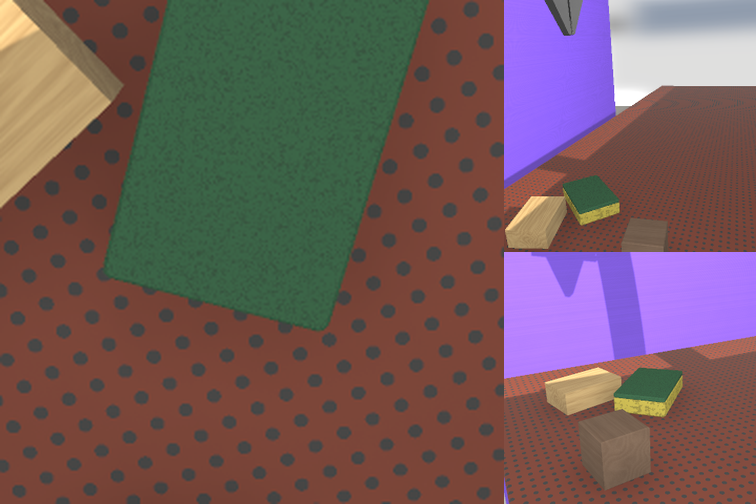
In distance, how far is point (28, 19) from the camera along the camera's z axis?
1.031 ft

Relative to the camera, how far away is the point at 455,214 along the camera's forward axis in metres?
0.36

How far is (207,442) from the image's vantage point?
1.254 ft

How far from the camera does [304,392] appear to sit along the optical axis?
376 mm

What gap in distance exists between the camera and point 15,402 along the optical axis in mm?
379

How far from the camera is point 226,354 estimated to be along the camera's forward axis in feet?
1.22

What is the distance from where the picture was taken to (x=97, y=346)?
1.223ft

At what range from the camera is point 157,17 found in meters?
0.34
